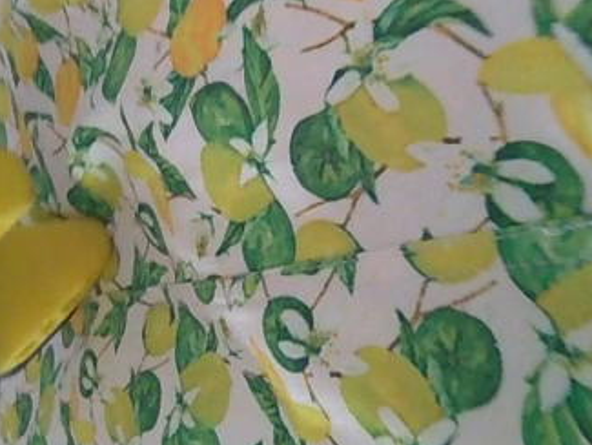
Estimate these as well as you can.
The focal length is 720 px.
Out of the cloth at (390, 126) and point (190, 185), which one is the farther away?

Point (190, 185)

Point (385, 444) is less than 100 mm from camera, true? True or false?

False

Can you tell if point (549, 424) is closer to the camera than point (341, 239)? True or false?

True

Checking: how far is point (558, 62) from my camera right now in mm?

118 mm

